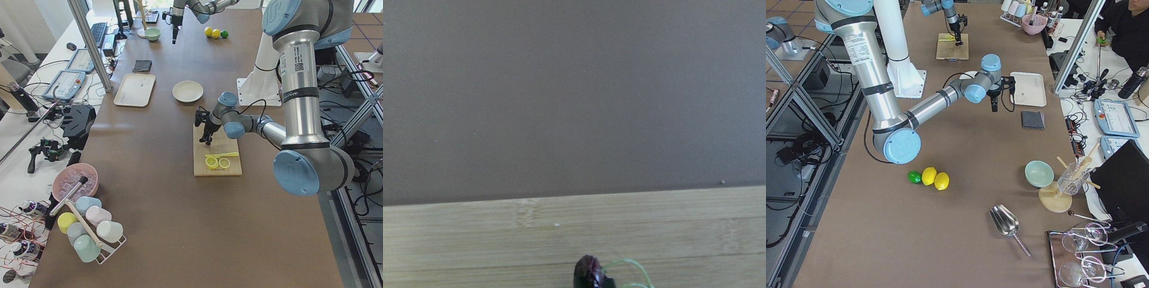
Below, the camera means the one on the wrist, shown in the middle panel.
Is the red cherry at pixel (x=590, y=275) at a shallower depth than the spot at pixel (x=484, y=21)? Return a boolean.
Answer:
true
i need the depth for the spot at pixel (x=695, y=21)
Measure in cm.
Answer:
25.3
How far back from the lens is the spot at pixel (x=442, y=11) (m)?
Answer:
0.255
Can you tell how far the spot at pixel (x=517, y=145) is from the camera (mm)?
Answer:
220
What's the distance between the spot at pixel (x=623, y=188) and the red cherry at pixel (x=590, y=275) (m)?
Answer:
0.075
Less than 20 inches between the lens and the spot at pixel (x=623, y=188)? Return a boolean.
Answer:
true
